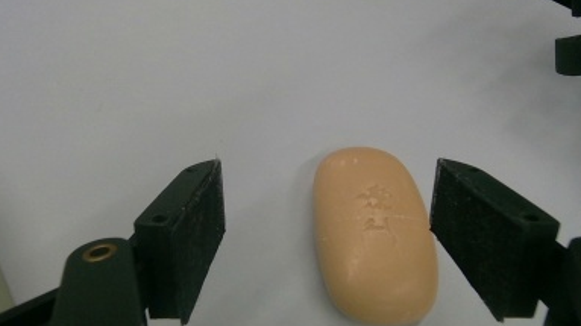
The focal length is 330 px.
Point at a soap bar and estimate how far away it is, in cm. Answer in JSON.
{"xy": [373, 237], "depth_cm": 14.8}
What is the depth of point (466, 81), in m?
0.25
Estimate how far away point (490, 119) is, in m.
0.23
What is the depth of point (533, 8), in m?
0.32
